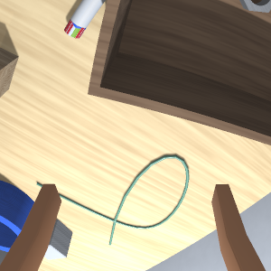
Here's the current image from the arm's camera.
> Of the battery at 89,6 and the block at 59,241, which has the smaller depth?
a. the block b. the battery
b
> How much farther than the bin at 242,55 is the point at 209,228 from the camera?
a. 475 mm b. 253 mm c. 135 mm
c
> For the point at 251,96 and the point at 55,237, whose distance to the camera is larger?
a. the point at 55,237 b. the point at 251,96
a
